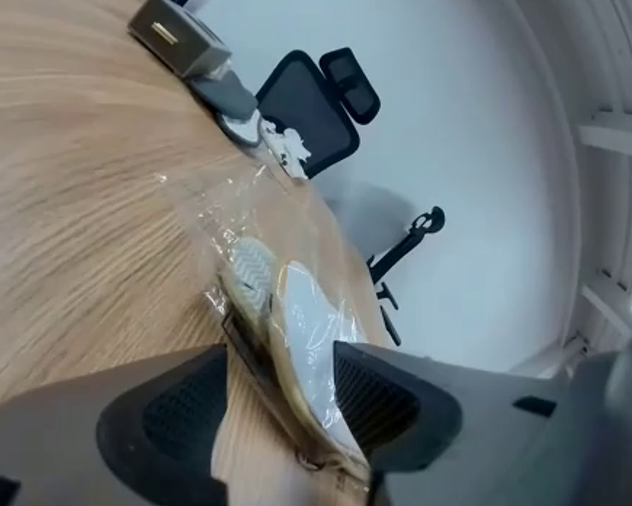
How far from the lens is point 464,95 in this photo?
3.731 feet

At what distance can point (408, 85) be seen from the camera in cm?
113.8

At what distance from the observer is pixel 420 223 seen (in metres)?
1.354

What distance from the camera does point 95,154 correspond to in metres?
0.081

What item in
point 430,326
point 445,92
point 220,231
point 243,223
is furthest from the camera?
point 430,326

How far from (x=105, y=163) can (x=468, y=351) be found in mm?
3291

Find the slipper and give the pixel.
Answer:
[305,338]

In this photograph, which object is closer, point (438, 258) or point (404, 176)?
point (404, 176)

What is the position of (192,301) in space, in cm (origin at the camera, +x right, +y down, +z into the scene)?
(-6.8, 2.8, 11.0)

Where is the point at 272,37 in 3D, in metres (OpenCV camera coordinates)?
(-0.218, -1.346, 0.994)

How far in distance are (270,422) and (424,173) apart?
1.651 m

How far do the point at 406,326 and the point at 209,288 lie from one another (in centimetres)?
232.7

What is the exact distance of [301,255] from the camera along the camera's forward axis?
0.299m

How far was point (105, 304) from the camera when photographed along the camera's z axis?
6.5 cm

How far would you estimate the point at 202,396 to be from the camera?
0.069 metres

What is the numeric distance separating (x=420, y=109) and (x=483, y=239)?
45.10 inches

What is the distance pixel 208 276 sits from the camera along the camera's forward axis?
0.130 meters

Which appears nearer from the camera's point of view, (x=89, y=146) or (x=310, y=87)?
(x=89, y=146)
